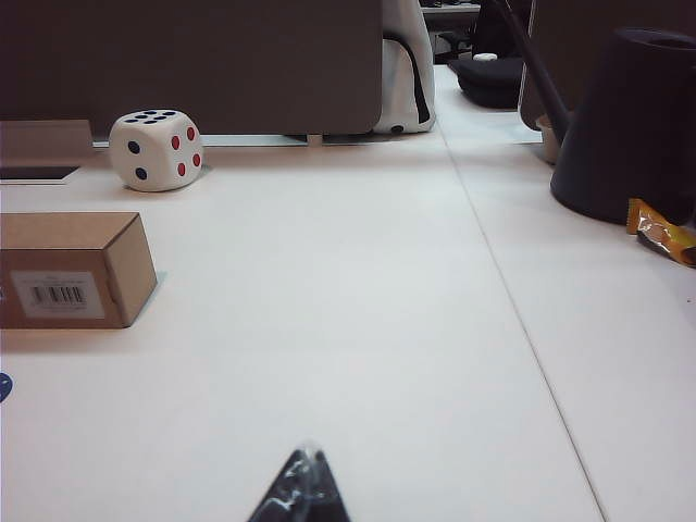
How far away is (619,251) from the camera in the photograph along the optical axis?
18.00 inches

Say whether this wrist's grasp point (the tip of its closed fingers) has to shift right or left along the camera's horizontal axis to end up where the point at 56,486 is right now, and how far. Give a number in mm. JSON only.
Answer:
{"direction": "left", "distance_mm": 145}

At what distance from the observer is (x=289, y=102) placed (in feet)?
2.34

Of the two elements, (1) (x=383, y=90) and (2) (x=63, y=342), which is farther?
(1) (x=383, y=90)

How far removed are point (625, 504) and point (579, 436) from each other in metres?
0.04

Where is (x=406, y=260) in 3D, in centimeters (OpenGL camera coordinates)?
(4.7, -0.1, -45.0)

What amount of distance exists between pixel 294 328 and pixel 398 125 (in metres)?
0.50

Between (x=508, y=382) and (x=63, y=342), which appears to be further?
(x=63, y=342)

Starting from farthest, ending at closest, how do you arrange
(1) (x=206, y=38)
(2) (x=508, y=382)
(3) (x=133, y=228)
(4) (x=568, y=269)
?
1. (1) (x=206, y=38)
2. (4) (x=568, y=269)
3. (3) (x=133, y=228)
4. (2) (x=508, y=382)

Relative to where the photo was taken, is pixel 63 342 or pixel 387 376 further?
pixel 63 342

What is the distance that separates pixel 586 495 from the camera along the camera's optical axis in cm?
24.6

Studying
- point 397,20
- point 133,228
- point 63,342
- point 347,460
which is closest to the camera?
point 347,460

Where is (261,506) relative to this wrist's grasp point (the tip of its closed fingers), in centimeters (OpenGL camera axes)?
(-3.5, -7.9, -13.7)

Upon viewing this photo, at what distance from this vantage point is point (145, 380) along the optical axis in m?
0.32

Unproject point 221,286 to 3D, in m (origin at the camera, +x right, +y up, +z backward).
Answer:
(-0.112, -0.023, -0.417)

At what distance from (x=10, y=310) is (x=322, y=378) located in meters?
0.24

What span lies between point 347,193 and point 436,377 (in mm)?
318

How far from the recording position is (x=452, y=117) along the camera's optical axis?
0.88 metres

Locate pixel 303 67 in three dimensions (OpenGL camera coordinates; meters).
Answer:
(-0.070, 0.265, -0.687)

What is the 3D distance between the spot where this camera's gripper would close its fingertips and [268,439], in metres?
0.20

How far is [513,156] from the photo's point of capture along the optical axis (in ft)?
2.27

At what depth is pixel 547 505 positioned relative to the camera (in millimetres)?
242

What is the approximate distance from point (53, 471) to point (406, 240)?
1.085ft

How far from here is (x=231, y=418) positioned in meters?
0.29

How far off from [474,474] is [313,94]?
579 mm

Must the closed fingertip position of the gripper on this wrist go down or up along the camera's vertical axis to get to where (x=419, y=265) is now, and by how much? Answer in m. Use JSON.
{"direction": "up", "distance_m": 0.031}

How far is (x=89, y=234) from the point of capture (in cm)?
35.8
